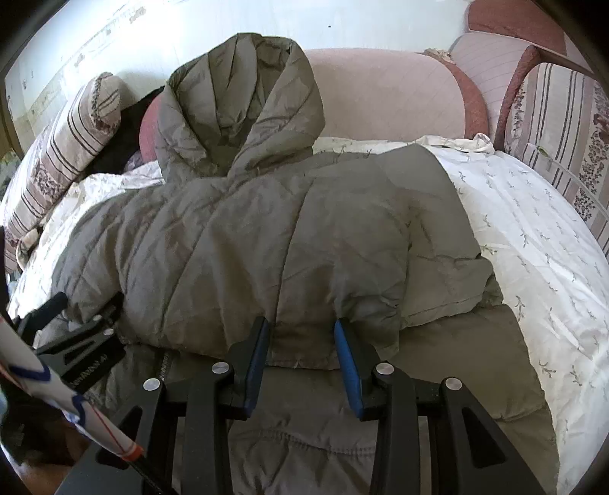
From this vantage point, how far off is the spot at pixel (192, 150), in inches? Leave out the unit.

12.1

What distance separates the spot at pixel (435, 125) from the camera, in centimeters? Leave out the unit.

35.8

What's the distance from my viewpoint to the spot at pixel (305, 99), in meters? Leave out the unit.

0.277

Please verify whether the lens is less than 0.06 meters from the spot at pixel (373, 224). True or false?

False

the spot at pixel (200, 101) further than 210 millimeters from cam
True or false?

True

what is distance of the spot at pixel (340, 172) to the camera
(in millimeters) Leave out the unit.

218

